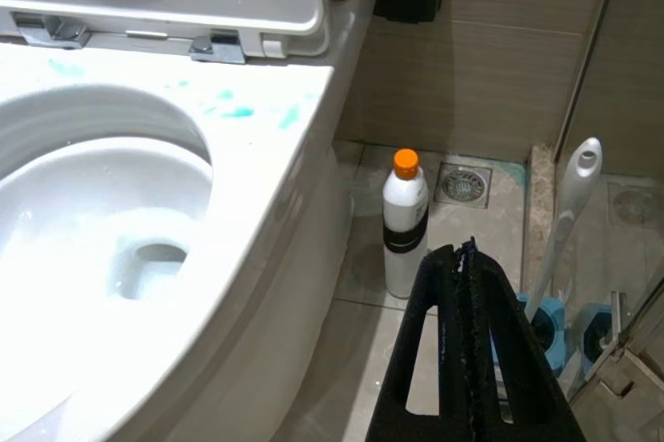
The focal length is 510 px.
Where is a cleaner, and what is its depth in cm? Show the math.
Pixel: (403, 224)
Edge pixels: (383, 223), (427, 223)
Apparent span = 427 - 383 = 44 px
Physical span ≈ 6.1 cm
Depth = focal length * physical span / apparent span = 510 * 6.1 / 44 = 70.7 cm
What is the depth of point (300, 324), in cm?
68.7
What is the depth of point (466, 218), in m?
0.918
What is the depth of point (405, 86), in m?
0.886
